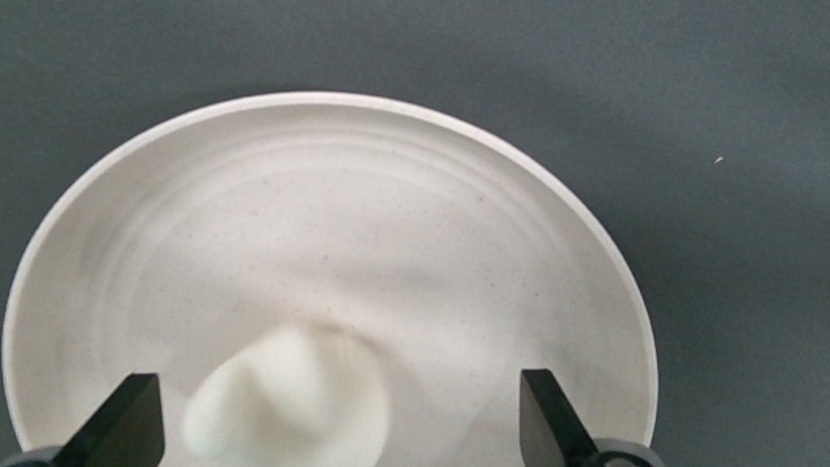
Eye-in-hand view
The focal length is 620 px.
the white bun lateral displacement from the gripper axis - 2 cm left
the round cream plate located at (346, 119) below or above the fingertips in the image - above
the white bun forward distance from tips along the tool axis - 5 cm
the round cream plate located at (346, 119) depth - 18 cm
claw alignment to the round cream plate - 0 cm right, 8 cm up
